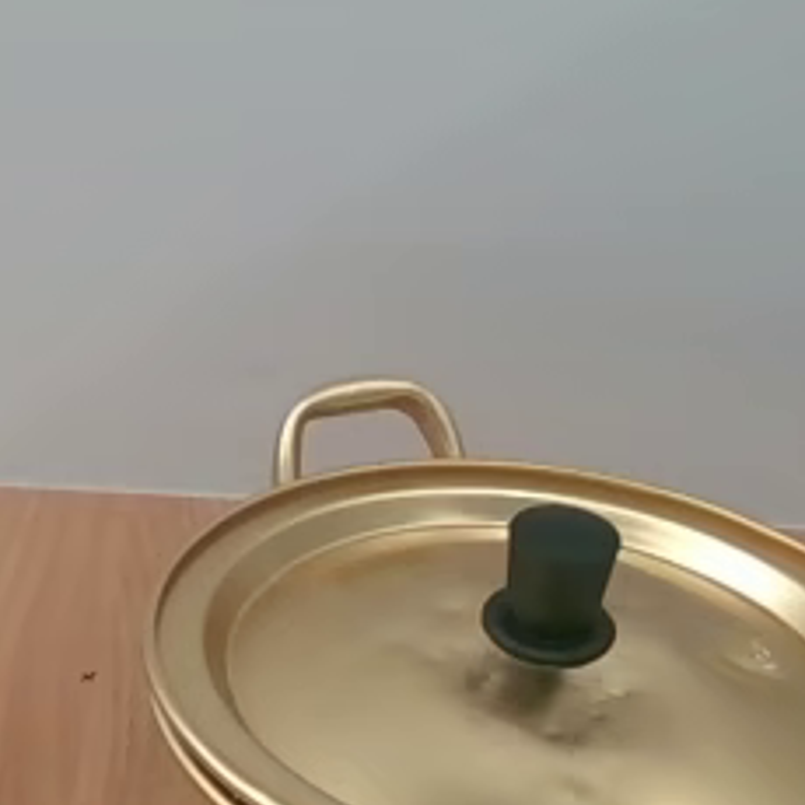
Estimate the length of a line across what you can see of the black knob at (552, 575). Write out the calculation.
True size ≈ 3.3 cm
Edge pixels: (546, 666), (558, 506)
Size in pixels = √((558 − 546)² + (666 − 506)²) = 160 px
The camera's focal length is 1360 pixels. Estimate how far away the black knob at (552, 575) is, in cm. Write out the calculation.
Distance from the camera = focal length × true size ÷ size in pixels = 1360 × 3.3 ÷ 160 = 28.1 cm
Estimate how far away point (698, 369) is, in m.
0.47
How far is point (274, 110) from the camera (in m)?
0.43
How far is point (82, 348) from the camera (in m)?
0.47
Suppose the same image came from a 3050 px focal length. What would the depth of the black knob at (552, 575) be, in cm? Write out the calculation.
Distance from the camera = focal length × true size ÷ size in pixels = 3050 × 3.3 ÷ 160 = 62.9 cm
